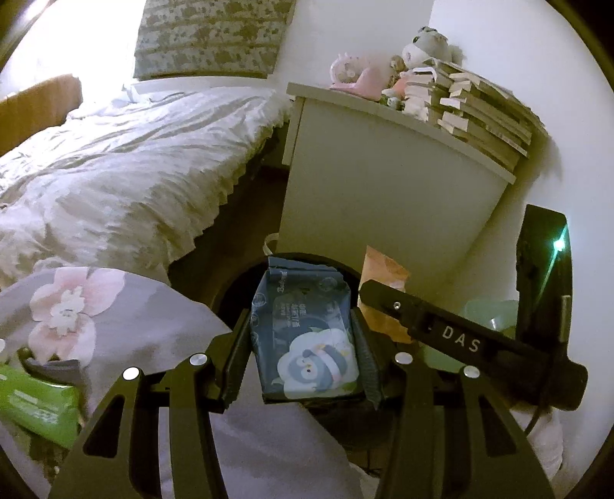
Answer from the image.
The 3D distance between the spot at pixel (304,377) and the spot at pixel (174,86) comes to 198.4 centimeters.
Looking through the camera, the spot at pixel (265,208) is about 135.4 centimeters away.
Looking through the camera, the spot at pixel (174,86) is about 122.0 centimeters away.
